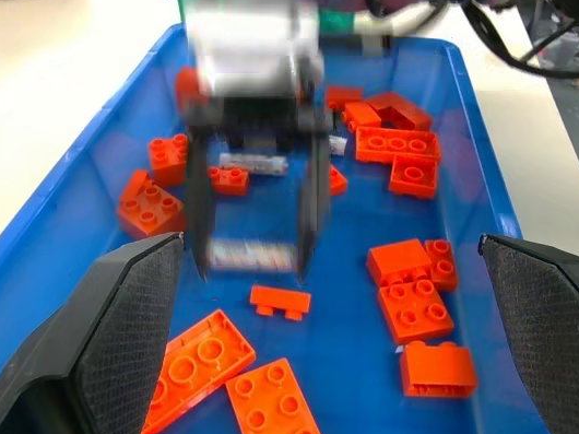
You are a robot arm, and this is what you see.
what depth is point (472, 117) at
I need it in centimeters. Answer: around 26.0 centimeters
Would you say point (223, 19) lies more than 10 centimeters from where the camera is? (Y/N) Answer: Y
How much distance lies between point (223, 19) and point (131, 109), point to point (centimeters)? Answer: around 14.5 centimeters
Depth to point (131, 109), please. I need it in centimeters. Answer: around 27.8 centimeters
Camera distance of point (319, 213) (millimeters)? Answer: around 203 millimeters
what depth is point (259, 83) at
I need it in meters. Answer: around 0.170 meters
